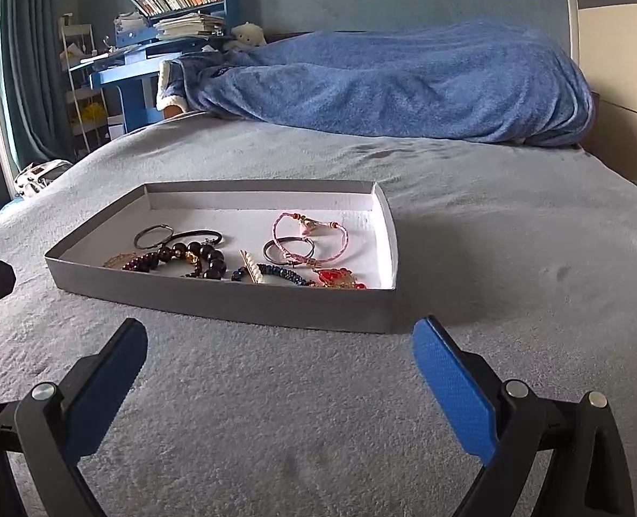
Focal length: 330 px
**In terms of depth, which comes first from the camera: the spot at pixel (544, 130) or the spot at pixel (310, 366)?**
spot at pixel (310, 366)

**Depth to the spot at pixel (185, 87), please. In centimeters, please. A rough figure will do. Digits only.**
89

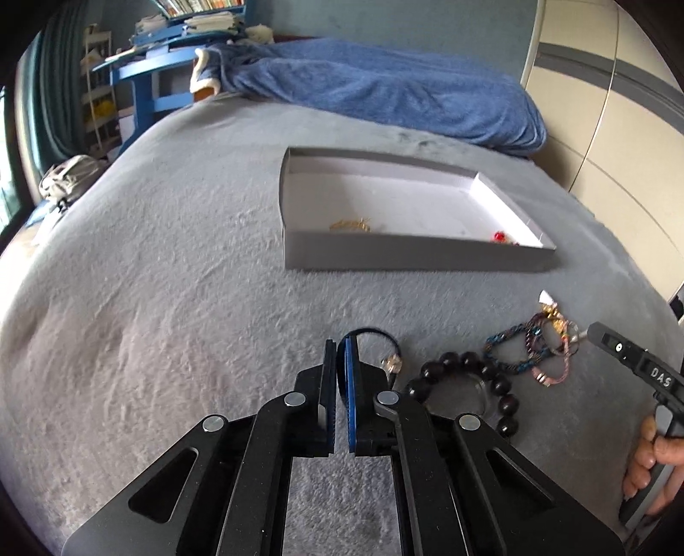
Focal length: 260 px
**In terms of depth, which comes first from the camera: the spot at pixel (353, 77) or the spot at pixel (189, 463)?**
spot at pixel (189, 463)

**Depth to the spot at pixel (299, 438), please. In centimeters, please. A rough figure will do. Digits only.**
7

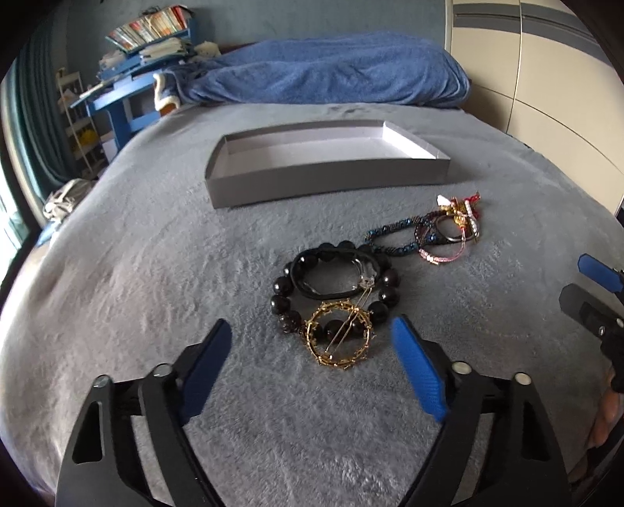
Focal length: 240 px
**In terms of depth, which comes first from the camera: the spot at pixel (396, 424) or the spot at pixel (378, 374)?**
spot at pixel (396, 424)

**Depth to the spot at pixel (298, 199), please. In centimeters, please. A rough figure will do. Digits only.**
25

